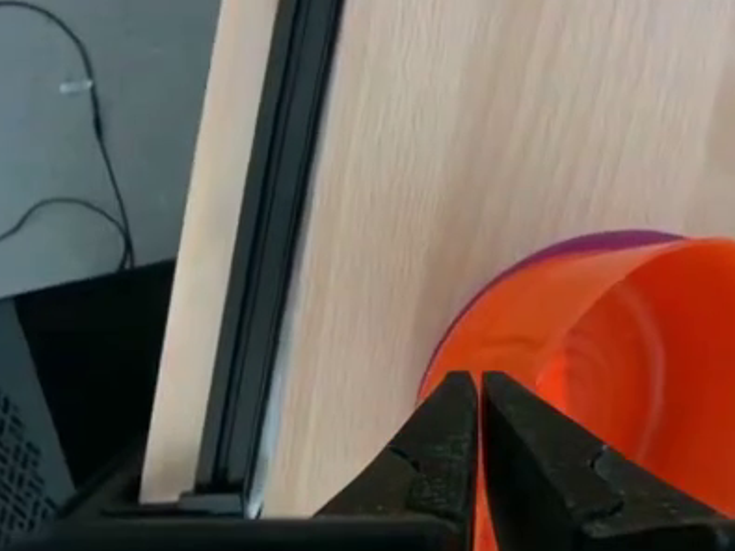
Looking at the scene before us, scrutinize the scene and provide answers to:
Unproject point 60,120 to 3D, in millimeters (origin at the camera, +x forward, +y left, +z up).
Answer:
(1080, 519, 264)

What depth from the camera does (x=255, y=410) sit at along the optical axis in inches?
9.37

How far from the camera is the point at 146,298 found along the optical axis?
720mm

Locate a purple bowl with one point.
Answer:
(568, 242)

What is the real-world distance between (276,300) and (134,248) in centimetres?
93.9

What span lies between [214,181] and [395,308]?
9.4cm

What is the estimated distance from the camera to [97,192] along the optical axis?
108.9 centimetres

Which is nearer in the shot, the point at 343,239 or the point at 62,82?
the point at 343,239

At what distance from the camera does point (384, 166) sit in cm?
19.2

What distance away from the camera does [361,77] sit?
0.621 ft

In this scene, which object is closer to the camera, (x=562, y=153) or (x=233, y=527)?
(x=233, y=527)

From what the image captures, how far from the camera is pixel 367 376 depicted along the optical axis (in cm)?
20.3

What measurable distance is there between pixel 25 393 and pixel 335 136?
1.569 ft

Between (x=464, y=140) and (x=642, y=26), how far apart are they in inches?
2.61

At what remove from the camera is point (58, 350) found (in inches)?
22.52

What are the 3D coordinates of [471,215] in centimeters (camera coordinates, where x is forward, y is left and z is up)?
(19.2, -3.4, 1.9)

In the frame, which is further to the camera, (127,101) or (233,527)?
(127,101)

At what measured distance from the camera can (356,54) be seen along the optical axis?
18.8 centimetres
